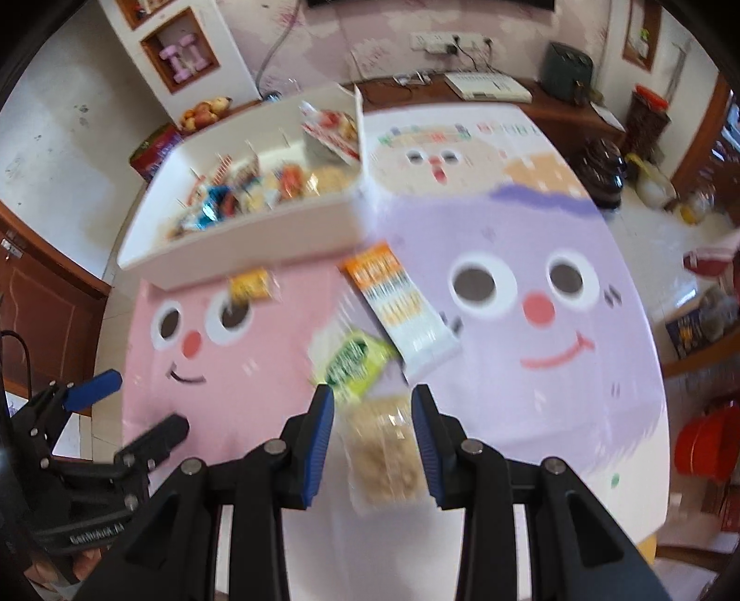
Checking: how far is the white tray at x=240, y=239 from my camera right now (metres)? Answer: Roughly 0.241 metres from the viewpoint.
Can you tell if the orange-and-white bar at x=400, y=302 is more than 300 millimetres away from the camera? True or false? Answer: False.
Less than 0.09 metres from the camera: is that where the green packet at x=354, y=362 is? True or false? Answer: False.
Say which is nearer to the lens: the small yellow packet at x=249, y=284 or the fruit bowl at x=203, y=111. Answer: Looks like the small yellow packet.
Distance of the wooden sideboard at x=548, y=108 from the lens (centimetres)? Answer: That's 83.6 centimetres.
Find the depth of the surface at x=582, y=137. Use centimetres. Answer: Looks like 89.2 centimetres.
